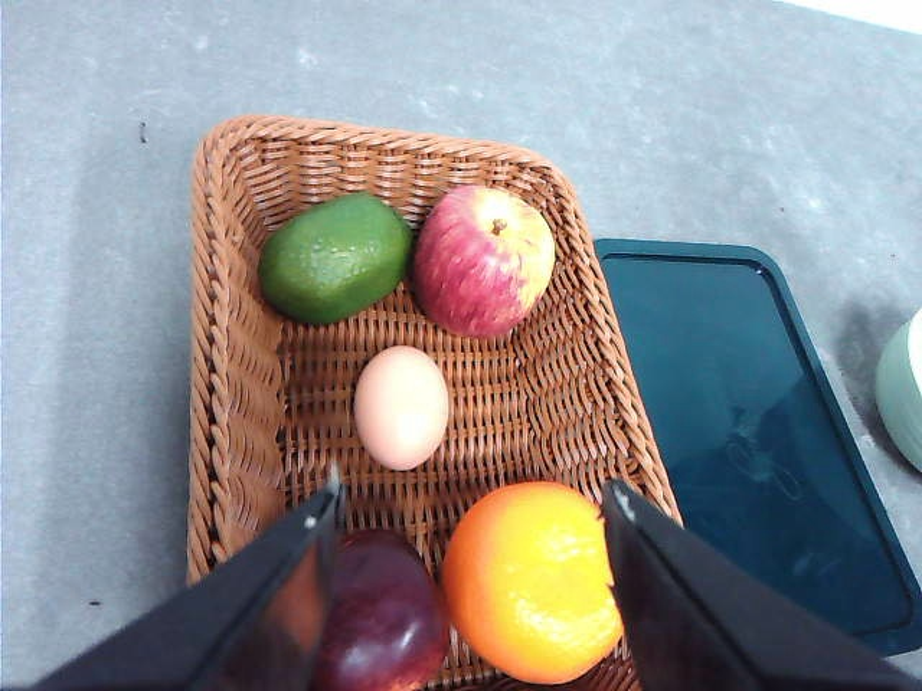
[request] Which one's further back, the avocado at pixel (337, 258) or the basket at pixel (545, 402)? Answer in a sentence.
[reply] As for the avocado at pixel (337, 258) and the basket at pixel (545, 402), the farther away is the basket.
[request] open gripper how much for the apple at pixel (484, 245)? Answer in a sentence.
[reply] A grasp on the apple at pixel (484, 245) requires a jaw opening of about 6.7 cm.
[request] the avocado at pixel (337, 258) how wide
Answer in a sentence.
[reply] The span of the avocado at pixel (337, 258) from edge to edge is 5.2 cm.
